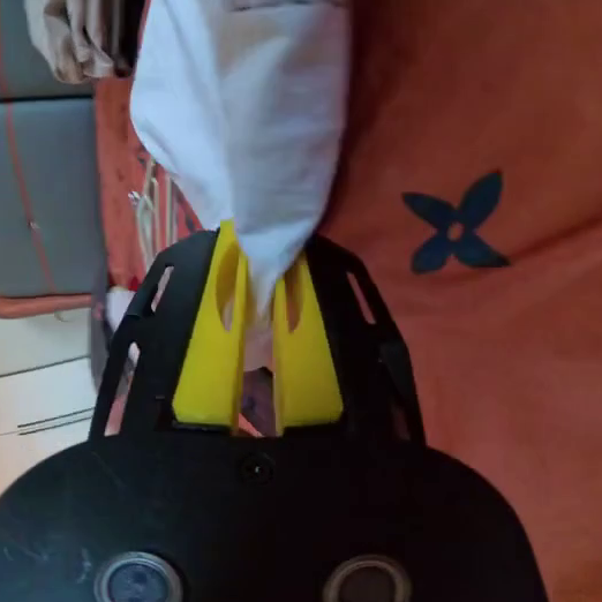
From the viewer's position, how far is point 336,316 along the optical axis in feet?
0.29

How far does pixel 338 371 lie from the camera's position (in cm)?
7.8

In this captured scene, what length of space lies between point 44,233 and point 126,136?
0.84 m

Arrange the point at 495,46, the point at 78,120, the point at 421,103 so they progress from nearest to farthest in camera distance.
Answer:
the point at 495,46 < the point at 421,103 < the point at 78,120

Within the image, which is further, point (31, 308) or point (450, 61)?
point (31, 308)

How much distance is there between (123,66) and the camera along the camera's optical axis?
0.32 meters

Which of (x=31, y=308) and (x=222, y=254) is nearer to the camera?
(x=222, y=254)

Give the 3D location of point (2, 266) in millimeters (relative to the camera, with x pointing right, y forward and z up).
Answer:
(-1206, 961, 63)

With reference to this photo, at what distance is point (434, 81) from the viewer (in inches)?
3.57

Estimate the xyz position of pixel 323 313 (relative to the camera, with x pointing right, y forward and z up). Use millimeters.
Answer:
(6, 89, -3)

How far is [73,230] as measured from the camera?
102.2 centimetres

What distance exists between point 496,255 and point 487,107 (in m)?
0.05

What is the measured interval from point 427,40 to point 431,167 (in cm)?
4.6

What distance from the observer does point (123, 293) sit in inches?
28.23

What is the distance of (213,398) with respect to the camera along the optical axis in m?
0.07

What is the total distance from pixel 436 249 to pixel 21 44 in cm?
101.9

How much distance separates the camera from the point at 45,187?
81.8 cm

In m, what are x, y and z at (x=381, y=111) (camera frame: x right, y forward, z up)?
(0.034, 0.110, 0.071)

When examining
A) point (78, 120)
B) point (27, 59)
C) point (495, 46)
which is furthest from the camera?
point (78, 120)

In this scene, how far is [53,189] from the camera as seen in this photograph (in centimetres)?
84.3

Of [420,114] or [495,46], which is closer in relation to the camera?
[495,46]

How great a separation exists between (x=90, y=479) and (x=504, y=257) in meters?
0.13

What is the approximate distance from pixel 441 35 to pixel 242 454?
130 mm
